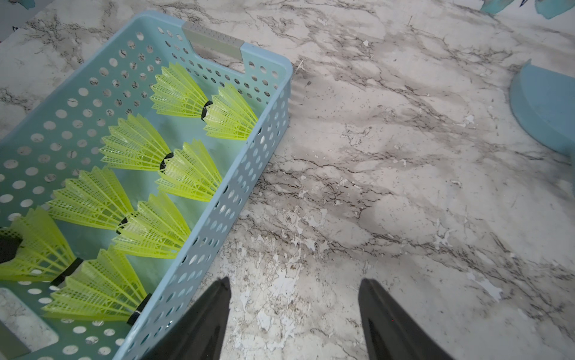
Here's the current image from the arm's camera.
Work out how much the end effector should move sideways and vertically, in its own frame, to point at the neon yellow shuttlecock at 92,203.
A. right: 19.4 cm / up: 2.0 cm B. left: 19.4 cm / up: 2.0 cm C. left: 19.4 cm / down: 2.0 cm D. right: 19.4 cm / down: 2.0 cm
C

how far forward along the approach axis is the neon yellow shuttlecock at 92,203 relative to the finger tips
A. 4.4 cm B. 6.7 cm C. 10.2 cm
C

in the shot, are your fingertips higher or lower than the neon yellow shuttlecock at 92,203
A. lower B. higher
A

